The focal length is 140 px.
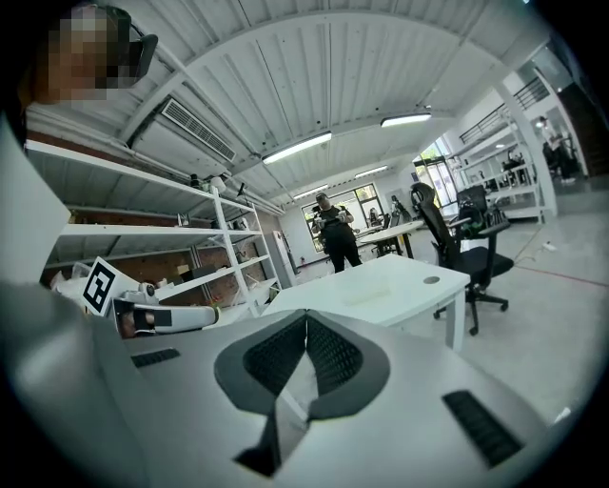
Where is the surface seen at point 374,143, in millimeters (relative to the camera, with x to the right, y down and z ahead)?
(1764, -2531, 3093)

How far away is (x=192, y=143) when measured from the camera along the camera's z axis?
4.403 ft

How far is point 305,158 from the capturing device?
314.3 cm

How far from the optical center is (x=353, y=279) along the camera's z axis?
712mm

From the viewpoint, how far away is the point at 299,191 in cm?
481.0

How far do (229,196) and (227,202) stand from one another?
1245 millimetres

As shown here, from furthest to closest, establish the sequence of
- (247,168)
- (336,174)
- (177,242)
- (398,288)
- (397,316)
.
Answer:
(336,174) → (247,168) → (177,242) → (398,288) → (397,316)

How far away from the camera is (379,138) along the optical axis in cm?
290.5

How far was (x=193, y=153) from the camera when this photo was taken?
1.41 metres

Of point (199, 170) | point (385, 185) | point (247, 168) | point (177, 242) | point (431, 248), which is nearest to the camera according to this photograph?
point (177, 242)

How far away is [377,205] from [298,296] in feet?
17.15

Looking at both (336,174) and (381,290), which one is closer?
(381,290)

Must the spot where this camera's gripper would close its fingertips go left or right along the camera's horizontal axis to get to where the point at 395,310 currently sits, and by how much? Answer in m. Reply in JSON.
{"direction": "right", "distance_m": 0.261}

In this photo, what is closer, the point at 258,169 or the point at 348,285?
the point at 348,285

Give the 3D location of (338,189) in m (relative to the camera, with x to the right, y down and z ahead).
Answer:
(1.203, -1.955, 5.137)

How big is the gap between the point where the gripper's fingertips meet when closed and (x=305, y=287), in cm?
80.1

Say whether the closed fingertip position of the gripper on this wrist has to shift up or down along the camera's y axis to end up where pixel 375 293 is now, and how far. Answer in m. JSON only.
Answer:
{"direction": "down", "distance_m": 0.131}

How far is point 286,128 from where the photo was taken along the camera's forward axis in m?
2.03

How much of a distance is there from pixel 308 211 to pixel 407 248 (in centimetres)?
395.1

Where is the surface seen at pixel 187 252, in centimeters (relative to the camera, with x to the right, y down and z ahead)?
(-152.8, 13.7, 155.5)

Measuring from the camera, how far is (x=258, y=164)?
95.89 inches

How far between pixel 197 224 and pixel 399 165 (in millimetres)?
6520

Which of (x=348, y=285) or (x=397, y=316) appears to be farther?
(x=348, y=285)

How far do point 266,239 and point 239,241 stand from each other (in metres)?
0.84

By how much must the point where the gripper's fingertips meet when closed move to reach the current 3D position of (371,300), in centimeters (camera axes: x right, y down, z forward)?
(23.3, 15.2, 34.6)

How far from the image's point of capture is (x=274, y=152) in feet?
6.73

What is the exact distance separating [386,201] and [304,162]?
11.407 ft
